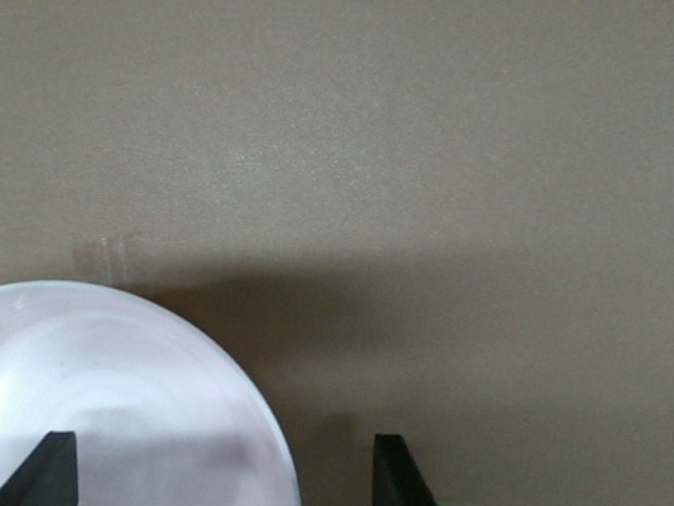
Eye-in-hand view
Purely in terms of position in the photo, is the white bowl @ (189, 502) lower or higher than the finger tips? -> lower
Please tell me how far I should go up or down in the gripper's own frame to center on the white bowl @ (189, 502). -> down: 0.022 m
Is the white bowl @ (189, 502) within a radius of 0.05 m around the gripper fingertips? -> yes
